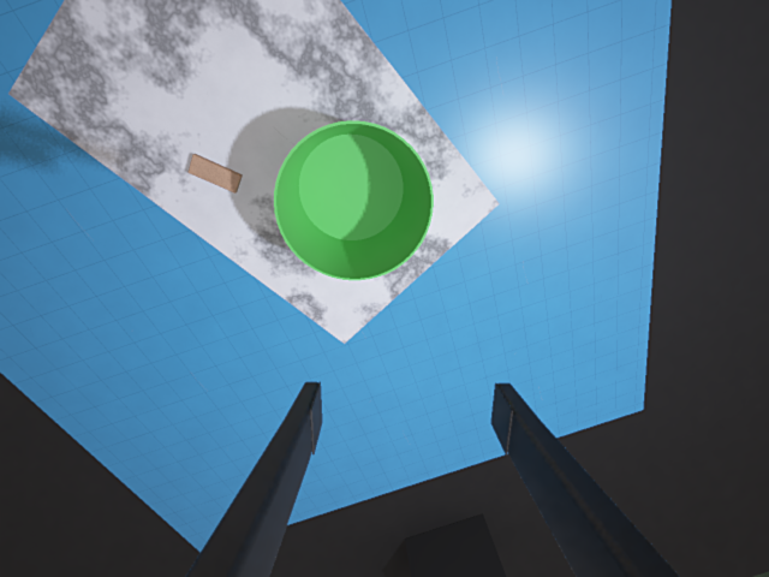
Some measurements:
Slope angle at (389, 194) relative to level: 0°
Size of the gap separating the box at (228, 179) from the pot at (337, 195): 0.068 m
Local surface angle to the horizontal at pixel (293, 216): 81°
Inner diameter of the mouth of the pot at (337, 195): 0.180 m
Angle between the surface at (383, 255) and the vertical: 7°
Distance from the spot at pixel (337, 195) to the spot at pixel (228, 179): 0.145 m
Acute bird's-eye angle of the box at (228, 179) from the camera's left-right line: 27°
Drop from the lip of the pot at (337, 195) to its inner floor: 0.107 m
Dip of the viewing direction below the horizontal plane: 62°
